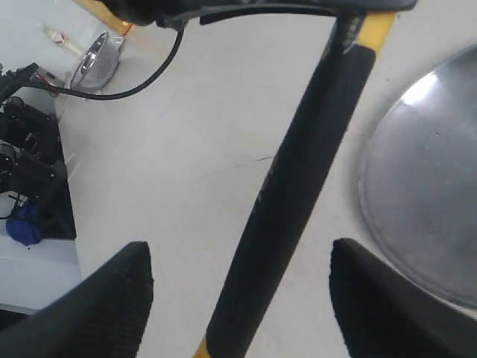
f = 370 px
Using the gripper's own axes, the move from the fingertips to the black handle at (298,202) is 0.019 meters to the right, 0.018 meters up and 0.010 meters forward.
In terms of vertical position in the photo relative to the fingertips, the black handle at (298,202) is further up.
